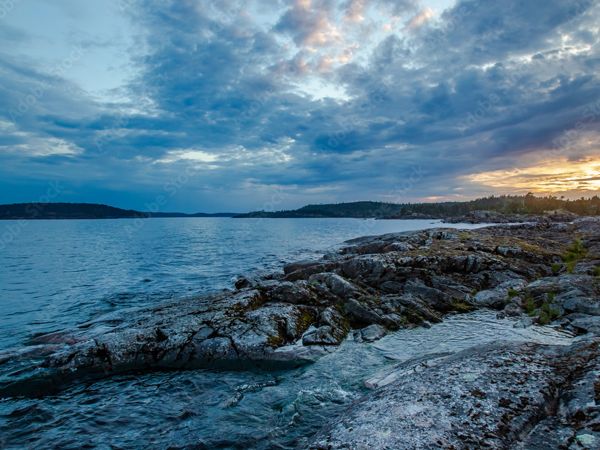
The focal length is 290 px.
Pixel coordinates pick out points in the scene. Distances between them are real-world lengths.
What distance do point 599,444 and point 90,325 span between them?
63.5 feet

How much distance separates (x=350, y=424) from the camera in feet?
17.9

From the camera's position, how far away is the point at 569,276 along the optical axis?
43.7 feet

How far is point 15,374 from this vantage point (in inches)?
387

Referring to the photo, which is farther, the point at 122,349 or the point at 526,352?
the point at 122,349

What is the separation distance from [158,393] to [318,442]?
5735 millimetres

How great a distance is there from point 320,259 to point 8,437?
22.8 meters

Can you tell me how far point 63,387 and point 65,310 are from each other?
12.2 m

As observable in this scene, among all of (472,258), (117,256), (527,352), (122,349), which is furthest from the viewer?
(117,256)

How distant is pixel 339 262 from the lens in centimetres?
2018

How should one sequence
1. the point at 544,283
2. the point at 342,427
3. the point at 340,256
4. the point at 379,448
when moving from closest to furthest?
1. the point at 379,448
2. the point at 342,427
3. the point at 544,283
4. the point at 340,256

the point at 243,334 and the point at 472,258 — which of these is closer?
the point at 243,334

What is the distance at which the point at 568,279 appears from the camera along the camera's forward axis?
13.0m

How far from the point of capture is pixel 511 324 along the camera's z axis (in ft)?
36.3

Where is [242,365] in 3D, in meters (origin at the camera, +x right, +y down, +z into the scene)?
(-1.93, 4.80, 9.89)

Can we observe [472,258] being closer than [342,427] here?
No

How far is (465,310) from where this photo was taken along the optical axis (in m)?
13.4

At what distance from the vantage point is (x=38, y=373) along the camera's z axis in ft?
31.9

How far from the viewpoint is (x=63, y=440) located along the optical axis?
23.0ft

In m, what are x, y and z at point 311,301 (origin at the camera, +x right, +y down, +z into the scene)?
(0.59, 3.71, 13.92)

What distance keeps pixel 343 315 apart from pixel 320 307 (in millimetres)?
1154

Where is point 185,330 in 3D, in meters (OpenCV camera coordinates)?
(-4.37, 4.08, 11.30)

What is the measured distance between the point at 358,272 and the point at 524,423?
13420 mm
